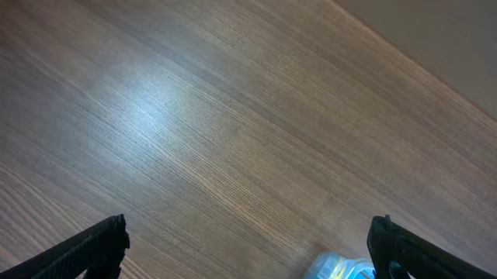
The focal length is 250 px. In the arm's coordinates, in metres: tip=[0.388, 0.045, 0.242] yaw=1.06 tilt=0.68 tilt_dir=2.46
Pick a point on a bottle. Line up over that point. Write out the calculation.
Bottle: pixel (331, 266)
Spot straight below the gripper: (221, 204)
Offset right in the image ≈ 0.155 m
Offset up in the image ≈ -0.084 m
Image right, in the arm's axes = (cos(yaw), sin(yaw)) = (cos(1.06), sin(1.06)) = (0.489, 0.872)
Image up, in the arm's axes = (-sin(yaw), cos(yaw)) = (-0.872, 0.489)
Move = offset right × image right + offset up × image up = 0.155 × (0.489, 0.872) + (-0.084) × (-0.872, 0.489) = (0.149, 0.094) m
Goal = tip + move = (0.388, 0.045) + (0.149, 0.094) = (0.537, 0.139) m
Distance to move = √(0.149² + 0.094²) = 0.176 m
Lined up already (within 0.02 m)? 0.176 ≥ 0.02, so no
